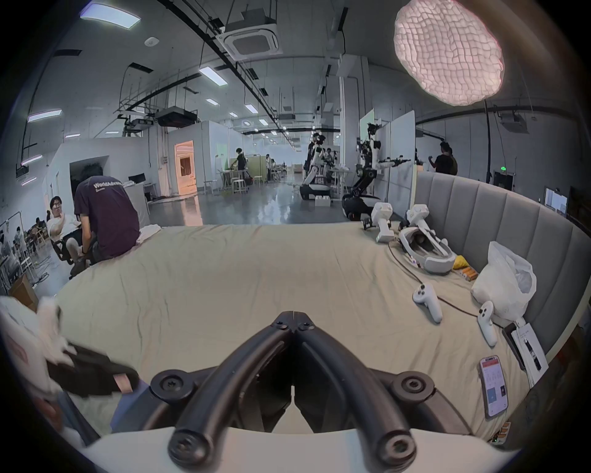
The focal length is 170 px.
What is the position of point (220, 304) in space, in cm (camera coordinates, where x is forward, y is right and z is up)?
(42.7, -20.6, -18.4)

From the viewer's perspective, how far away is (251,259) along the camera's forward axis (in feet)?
2.14

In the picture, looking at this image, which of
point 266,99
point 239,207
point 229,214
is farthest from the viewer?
point 266,99

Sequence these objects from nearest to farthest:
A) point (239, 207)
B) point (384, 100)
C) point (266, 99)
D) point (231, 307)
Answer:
point (231, 307) → point (239, 207) → point (384, 100) → point (266, 99)

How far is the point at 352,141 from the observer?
4999 mm

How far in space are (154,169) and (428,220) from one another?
828.3 cm

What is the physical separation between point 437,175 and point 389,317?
823mm

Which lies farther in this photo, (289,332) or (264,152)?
(264,152)

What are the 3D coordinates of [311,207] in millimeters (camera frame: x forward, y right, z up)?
(3548, 317, 610)

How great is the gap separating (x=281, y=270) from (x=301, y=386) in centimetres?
51.3

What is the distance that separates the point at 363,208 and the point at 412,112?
66.90 inches

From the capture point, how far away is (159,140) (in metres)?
5.00

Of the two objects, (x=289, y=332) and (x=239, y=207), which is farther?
(x=239, y=207)

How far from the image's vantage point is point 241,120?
6299 millimetres

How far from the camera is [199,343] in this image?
30.3 cm

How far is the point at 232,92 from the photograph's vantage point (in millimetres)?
4893

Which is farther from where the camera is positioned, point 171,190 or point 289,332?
point 171,190

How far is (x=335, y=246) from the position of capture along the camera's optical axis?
75.6 centimetres

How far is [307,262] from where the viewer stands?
634mm

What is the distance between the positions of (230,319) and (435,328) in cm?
51.8

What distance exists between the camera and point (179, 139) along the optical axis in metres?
5.55

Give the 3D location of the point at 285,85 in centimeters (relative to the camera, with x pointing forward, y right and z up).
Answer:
(527.5, -43.0, 607.0)

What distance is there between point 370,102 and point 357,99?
1.577ft
